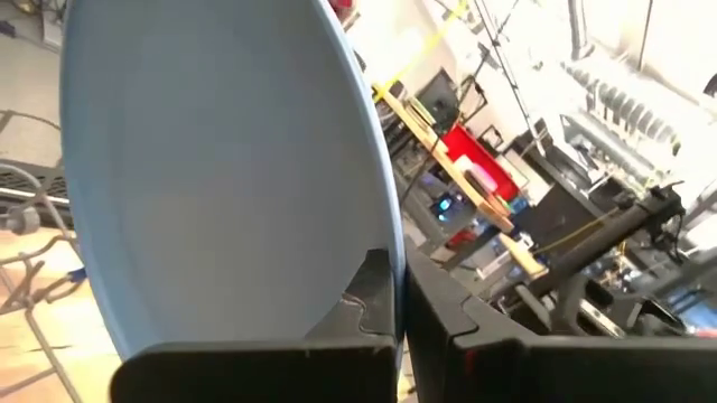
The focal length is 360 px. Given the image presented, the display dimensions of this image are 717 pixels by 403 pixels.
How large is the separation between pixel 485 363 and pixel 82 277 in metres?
0.448

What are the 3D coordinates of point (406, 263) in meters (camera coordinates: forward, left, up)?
(0.093, -0.011, -0.015)

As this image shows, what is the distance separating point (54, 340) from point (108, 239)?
213mm

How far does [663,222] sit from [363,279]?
1.014m

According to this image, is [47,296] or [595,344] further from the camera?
[47,296]

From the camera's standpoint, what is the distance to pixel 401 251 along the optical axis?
9.5cm

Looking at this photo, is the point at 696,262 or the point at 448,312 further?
the point at 696,262

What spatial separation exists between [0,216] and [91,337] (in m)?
0.154

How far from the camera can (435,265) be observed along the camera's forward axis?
9.1 cm

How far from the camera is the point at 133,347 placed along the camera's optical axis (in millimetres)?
178

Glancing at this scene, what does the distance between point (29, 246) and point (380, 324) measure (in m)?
0.442

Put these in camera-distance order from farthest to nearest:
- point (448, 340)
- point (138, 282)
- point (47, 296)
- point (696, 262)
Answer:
1. point (696, 262)
2. point (47, 296)
3. point (138, 282)
4. point (448, 340)

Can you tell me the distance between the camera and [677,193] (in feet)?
2.560

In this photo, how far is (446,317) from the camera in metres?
0.066

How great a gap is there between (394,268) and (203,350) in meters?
0.060

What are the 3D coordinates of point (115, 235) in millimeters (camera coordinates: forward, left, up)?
(186, 127, -16)

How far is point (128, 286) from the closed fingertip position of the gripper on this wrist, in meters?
0.153

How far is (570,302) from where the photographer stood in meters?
0.310

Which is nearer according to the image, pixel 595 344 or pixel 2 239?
pixel 595 344

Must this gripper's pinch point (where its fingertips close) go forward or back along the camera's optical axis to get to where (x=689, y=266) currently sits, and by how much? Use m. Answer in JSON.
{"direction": "forward", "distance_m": 0.578}

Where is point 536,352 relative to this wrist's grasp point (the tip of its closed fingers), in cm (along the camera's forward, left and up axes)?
(-7.3, -0.8, 0.4)

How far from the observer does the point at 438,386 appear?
68 mm

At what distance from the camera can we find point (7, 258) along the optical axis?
1.090 ft

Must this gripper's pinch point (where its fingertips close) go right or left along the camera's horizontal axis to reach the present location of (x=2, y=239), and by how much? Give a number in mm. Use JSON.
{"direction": "left", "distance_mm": 351}

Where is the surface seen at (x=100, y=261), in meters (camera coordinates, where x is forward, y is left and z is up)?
(0.186, 0.135, -0.029)

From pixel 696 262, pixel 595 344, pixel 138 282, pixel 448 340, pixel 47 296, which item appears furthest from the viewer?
pixel 696 262

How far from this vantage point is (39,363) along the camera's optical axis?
0.967 feet
